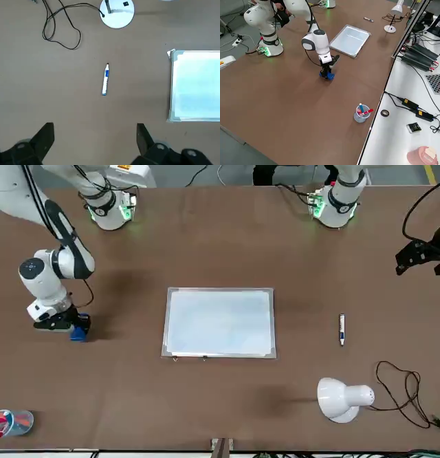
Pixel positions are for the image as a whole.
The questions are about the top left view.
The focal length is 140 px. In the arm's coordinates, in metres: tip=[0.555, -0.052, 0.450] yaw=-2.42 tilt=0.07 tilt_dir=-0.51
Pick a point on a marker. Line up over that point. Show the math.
Marker: at (105, 80)
Where the gripper would land: (105, 84)
Gap right in the picture ≈ -0.003 m
Gap up in the picture ≈ 0.019 m
Picture right, in the arm's axes = (cos(yaw), sin(yaw)) = (cos(-2.42), sin(-2.42)) = (-0.751, -0.661)
Picture up, in the arm's axes = (-sin(yaw), cos(yaw)) = (0.661, -0.751)
Move = gap right * picture right + gap up * picture up = -0.003 * (-0.751, -0.661) + 0.019 * (0.661, -0.751) = (0.015, -0.012) m
Goal = tip + move = (0.555, -0.052) + (0.015, -0.012) = (0.570, -0.064) m
Length of the move = sqrt(0.015^2 + (-0.012)^2) = 0.019 m
Lined up to begin with (within 0.02 m)? 0.019 < 0.02, so yes
